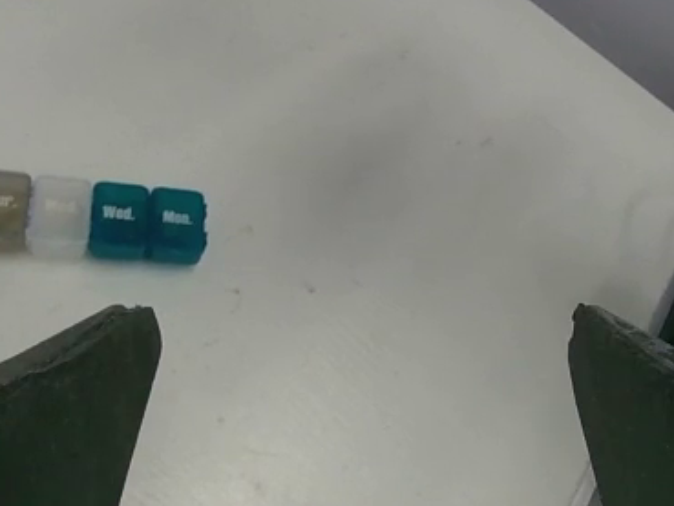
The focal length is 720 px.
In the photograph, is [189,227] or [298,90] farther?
[298,90]

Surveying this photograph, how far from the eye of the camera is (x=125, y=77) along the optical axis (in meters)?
0.441

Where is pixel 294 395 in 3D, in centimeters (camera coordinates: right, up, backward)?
(-2.1, -7.3, -37.0)

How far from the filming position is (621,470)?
11.7 centimetres

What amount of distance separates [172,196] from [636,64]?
0.504 metres

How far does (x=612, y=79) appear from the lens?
0.626m

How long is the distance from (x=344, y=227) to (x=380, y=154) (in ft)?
0.234

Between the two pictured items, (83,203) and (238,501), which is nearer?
(238,501)

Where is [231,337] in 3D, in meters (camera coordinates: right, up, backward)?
(-0.055, -0.043, -0.375)

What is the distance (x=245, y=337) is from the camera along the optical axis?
1.240 feet

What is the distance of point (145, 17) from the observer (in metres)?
0.474

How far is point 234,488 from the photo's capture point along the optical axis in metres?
0.335

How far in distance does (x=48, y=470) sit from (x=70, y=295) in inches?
10.61

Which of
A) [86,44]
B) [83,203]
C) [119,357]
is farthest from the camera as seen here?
[86,44]

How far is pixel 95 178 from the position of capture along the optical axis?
39.8 centimetres

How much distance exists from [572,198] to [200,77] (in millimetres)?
279

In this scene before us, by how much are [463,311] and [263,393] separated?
0.138 m

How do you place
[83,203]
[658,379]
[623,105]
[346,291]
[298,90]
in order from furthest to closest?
[623,105] → [298,90] → [346,291] → [83,203] → [658,379]

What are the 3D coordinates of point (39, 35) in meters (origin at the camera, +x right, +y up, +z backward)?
(-0.182, 0.133, -0.437)

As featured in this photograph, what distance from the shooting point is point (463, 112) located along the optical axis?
0.533 m

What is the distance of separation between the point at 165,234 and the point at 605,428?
28.1cm

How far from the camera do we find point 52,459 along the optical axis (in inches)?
4.13

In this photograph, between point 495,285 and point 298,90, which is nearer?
point 495,285
